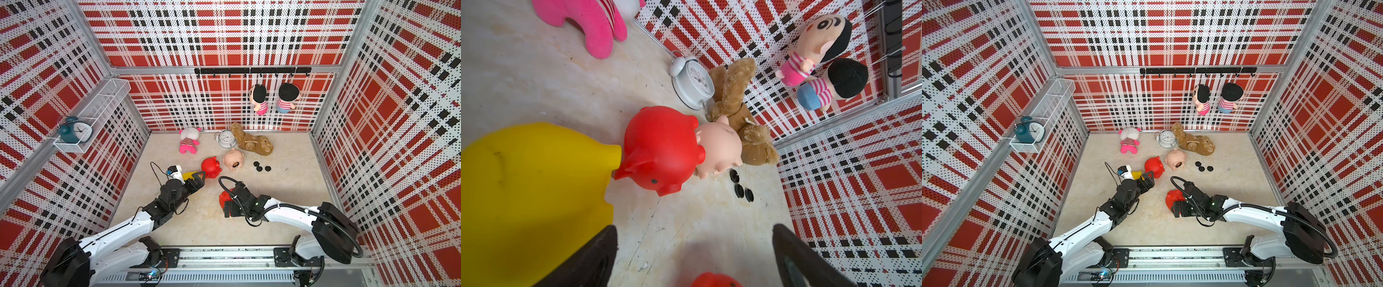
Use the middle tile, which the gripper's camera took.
To touch the white alarm clock at (696,81), the robot must shift its gripper 0.9 cm to the right, 3.2 cm up and 37.5 cm forward.
The forward offset of the brown plush dog at (738,98) from the gripper's fingertips along the gripper's pointing direction is 35.1 cm.
The lateral correction needed for the brown plush dog at (738,98) is to the right.
